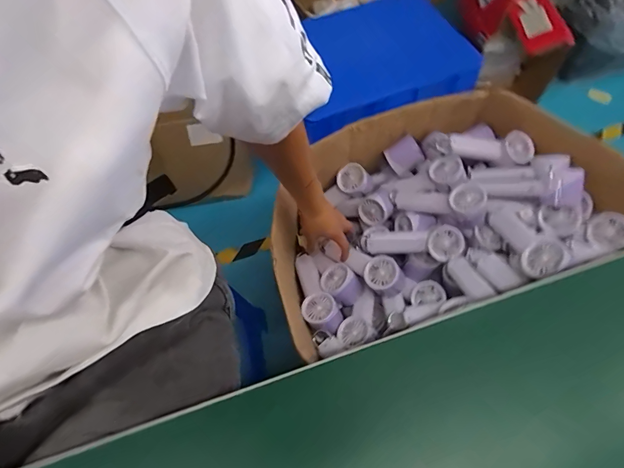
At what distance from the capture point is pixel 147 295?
1.049 feet

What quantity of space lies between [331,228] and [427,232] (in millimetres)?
189

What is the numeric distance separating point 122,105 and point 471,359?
1049mm

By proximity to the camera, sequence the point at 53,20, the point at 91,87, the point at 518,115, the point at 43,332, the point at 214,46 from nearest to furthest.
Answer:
1. the point at 53,20
2. the point at 91,87
3. the point at 214,46
4. the point at 43,332
5. the point at 518,115

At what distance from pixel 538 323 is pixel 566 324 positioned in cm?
5.9

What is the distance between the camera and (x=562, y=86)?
1343mm

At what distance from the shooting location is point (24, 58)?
0.172m

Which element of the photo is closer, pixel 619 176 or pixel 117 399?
pixel 117 399

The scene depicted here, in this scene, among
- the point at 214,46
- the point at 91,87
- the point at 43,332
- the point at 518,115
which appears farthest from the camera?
the point at 518,115

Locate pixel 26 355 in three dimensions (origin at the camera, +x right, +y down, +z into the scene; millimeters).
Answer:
(-202, 86, 264)

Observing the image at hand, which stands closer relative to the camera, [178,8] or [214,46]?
[178,8]

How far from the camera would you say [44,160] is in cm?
21.3

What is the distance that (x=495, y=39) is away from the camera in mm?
1184

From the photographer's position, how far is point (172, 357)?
32.6 cm

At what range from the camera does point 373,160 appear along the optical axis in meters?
0.806

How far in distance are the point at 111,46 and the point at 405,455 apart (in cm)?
109.3

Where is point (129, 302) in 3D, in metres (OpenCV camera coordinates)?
(-0.152, 0.057, 0.310)

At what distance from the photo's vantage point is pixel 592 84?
1253 millimetres

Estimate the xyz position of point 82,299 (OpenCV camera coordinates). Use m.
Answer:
(-0.180, 0.052, 0.293)

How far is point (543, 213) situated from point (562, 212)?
2.7 centimetres

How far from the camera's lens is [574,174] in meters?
0.623

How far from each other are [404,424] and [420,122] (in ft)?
2.543

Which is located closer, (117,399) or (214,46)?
(214,46)
